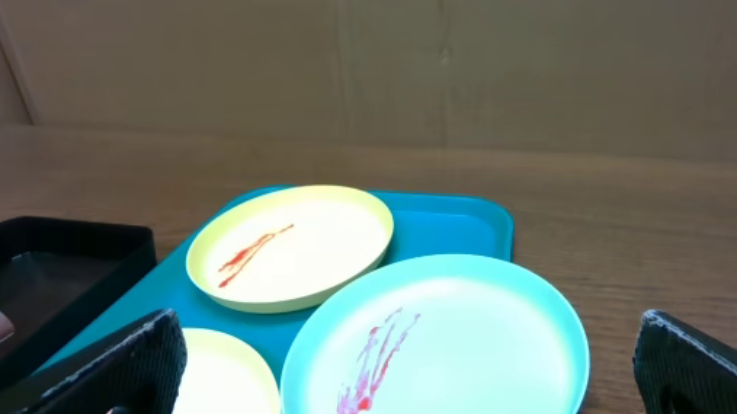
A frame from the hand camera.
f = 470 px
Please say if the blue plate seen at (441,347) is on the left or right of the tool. right
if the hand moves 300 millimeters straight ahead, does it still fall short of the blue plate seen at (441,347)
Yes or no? No
